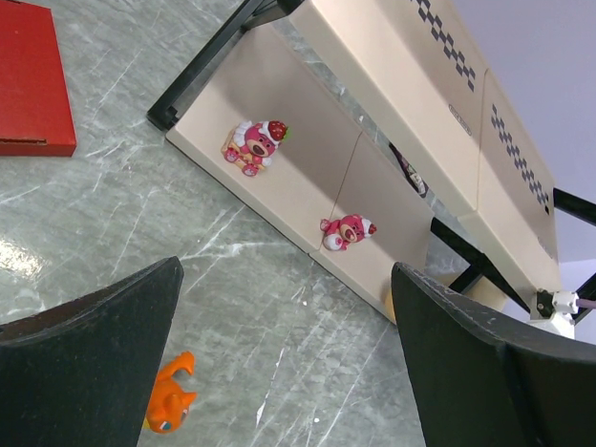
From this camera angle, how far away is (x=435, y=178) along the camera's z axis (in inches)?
12.82

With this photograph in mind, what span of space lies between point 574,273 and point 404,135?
83.9 cm

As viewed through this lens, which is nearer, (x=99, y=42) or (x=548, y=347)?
(x=548, y=347)

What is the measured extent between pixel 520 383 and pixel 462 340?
2.2 centimetres

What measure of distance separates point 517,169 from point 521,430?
0.49 m

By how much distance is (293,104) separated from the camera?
517mm

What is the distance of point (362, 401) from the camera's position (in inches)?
20.34

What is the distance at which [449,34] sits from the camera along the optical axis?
1.333 ft

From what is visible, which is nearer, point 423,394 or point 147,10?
point 423,394

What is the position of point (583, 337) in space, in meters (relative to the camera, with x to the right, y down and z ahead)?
(0.617, 0.247, 0.796)

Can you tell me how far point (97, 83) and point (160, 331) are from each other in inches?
13.12

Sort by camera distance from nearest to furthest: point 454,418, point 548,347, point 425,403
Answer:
point 548,347 → point 454,418 → point 425,403

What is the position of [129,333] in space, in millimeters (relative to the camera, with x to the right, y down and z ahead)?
(-48, 32, 107)

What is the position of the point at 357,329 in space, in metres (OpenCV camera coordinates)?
(0.087, 0.153, 0.541)

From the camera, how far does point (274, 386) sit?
428mm

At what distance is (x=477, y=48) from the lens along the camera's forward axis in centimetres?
45.1

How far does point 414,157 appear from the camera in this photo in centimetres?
31.4

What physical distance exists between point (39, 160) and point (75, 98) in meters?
0.07

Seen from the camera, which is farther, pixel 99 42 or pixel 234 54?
pixel 234 54

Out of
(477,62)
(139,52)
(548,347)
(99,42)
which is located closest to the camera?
(548,347)

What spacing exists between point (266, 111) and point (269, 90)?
3.4 centimetres

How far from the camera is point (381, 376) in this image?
554 millimetres

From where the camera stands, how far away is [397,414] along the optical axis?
560 mm
